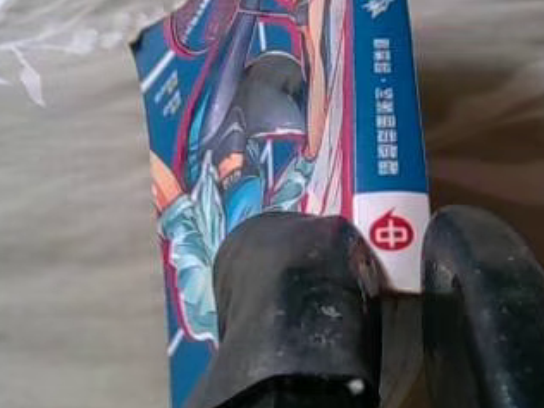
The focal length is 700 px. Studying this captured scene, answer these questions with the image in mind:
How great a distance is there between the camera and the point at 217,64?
249mm

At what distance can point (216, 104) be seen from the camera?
0.239m

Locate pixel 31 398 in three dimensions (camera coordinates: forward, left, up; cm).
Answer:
(25.2, 8.3, -6.8)

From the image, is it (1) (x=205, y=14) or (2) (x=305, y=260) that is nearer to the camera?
(2) (x=305, y=260)

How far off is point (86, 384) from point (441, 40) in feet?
0.610

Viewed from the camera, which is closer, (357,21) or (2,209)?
(357,21)

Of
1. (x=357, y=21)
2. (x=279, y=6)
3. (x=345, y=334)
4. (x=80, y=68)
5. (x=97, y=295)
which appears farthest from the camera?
(x=80, y=68)

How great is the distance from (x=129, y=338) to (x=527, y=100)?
16.9 centimetres

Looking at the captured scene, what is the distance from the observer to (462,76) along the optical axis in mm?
261

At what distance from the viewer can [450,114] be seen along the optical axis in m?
0.255

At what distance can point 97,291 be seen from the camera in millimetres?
264

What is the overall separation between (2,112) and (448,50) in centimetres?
19.6

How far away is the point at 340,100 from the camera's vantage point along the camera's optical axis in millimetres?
135

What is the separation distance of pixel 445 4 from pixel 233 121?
11.6 centimetres

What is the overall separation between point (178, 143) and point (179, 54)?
1.69 inches

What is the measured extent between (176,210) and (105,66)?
99 mm

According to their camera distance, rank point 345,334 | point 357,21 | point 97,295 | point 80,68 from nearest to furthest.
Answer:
point 345,334, point 357,21, point 97,295, point 80,68

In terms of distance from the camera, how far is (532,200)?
231 millimetres

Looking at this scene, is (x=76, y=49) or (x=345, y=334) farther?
(x=76, y=49)

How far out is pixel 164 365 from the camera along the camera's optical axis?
24.3cm

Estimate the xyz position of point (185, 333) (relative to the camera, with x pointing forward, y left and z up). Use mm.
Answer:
(232, 28, -42)

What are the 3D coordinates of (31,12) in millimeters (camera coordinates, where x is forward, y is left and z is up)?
(346, 114, 92)

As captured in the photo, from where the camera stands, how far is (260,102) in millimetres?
205
